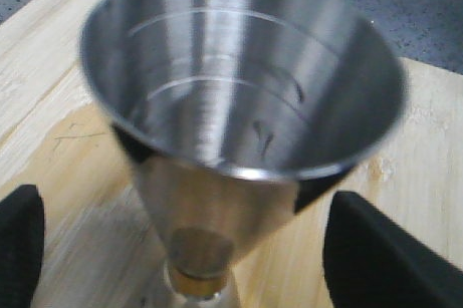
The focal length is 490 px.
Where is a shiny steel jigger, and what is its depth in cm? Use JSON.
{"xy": [245, 86], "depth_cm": 11.5}
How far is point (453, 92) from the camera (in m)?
0.25
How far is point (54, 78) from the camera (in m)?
0.23
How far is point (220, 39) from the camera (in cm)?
11.0
